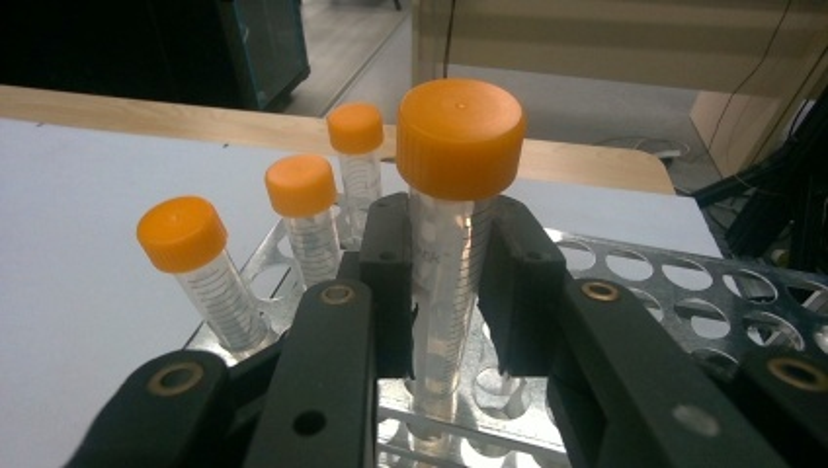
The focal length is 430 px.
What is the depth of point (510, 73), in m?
2.250
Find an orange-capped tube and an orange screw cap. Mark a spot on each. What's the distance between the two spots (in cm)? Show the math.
Orange-capped tube: at (182, 233), depth ≈ 11.2 cm
Orange screw cap: at (299, 182), depth ≈ 12.7 cm
Offset across the image ≈ 3.1 cm
Depth offset = 12.7 - 11.2 = 1.5 cm
Distance = sqrt(offset across the image^2 + depth offset^2) = sqrt(3.1^2 + 1.5^2) = 3.4 cm
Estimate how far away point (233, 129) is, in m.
0.451
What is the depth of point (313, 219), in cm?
13.4
